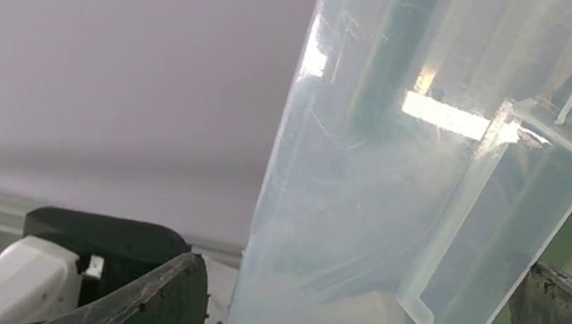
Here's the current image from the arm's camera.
Say the depth of pixel (x=165, y=134). Report lengths in m.

0.813 m

Pixel (x=189, y=233) nearer to the lens than pixel (x=449, y=212)?

No

Is pixel (x=38, y=62) out past 0.6 m from the camera?

Yes

closest to cam between pixel (x=194, y=92) and pixel (x=478, y=304)?

Pixel (x=478, y=304)

